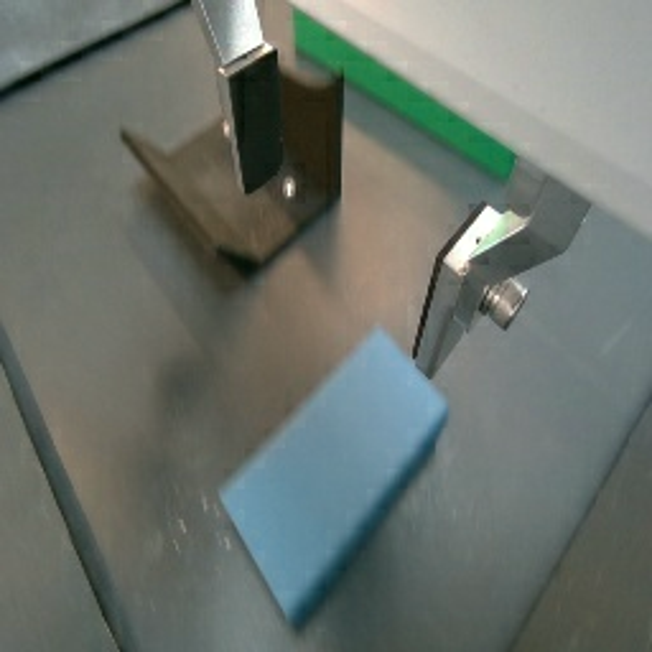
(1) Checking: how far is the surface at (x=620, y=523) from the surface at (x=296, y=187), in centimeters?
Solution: 23.7 cm
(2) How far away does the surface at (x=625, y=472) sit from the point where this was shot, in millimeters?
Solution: 191 mm
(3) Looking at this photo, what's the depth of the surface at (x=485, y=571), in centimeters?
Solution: 18.4 cm
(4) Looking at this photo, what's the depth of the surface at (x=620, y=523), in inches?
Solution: 6.9 in
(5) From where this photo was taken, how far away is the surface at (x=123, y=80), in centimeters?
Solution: 37.4 cm
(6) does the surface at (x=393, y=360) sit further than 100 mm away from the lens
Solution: Yes
